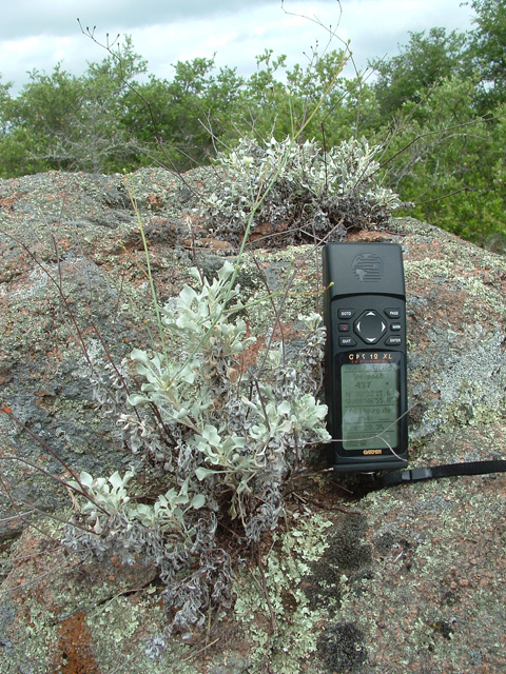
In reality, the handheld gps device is 5 cm wide.
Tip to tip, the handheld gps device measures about 15 cm.
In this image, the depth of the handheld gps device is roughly 52 cm.
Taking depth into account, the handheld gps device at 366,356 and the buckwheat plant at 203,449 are 16 cm apart.
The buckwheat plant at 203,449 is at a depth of 41 cm.
